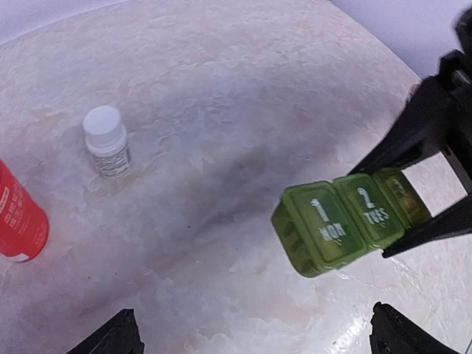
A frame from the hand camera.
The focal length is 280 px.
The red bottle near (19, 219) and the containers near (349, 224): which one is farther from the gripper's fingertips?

The red bottle

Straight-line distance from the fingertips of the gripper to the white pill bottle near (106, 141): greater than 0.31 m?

No

